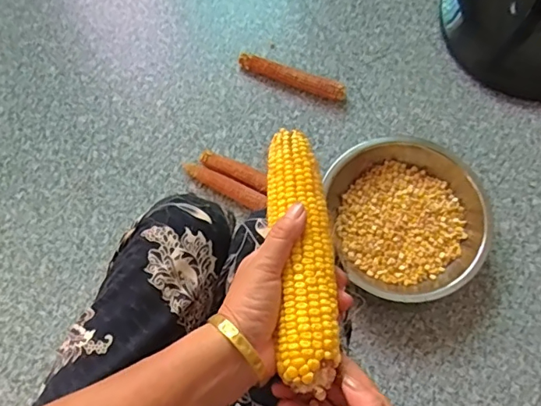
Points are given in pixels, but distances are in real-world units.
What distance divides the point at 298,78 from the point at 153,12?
364 millimetres

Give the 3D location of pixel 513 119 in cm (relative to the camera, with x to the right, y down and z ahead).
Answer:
(46.9, -16.2, 96.9)

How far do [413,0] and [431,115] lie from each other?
28.0cm

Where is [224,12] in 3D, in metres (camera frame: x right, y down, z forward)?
(-0.100, -0.410, 1.083)

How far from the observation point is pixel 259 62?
39.50 inches

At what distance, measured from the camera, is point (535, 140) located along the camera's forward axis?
3.128 ft

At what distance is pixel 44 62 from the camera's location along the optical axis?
1.041 metres

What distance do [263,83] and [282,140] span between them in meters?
0.639

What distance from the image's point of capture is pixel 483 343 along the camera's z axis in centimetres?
82.8

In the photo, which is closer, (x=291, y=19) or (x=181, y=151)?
(x=181, y=151)

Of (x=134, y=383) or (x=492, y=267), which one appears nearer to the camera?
(x=134, y=383)

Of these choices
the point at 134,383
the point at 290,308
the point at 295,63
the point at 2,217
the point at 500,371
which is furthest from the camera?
the point at 295,63

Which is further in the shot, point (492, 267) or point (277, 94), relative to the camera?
point (277, 94)

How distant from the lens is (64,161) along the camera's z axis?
960 mm

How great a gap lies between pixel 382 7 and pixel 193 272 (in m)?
0.843

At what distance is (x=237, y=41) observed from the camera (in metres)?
1.052

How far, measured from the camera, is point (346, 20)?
41.81 inches

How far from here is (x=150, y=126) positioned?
3.221 feet

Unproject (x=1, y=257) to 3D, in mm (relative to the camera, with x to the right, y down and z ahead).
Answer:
(-477, 96, 891)

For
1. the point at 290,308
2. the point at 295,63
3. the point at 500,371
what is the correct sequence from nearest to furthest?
the point at 290,308, the point at 500,371, the point at 295,63

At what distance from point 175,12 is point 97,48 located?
18.2 cm

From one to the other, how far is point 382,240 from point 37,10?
88.1 cm

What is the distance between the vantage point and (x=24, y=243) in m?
0.899
